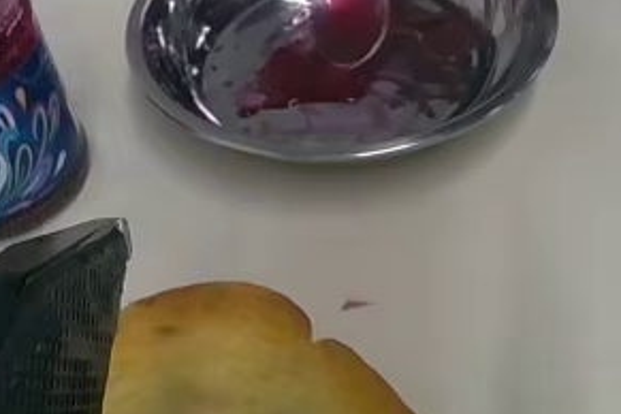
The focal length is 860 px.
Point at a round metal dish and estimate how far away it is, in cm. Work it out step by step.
Pixel: (218, 11)
Edges: (126, 39), (555, 25)
Span in the image = √((555 - 126)² + (39 - 25)²) = 429 px
Actual span ≈ 13.6 cm
Distance from the camera = focal length · actual span / span in the image = 860 · 13.6 / 429 = 27.3 cm
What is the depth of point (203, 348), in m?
0.197
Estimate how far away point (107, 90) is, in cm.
29.2
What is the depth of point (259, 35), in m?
0.301
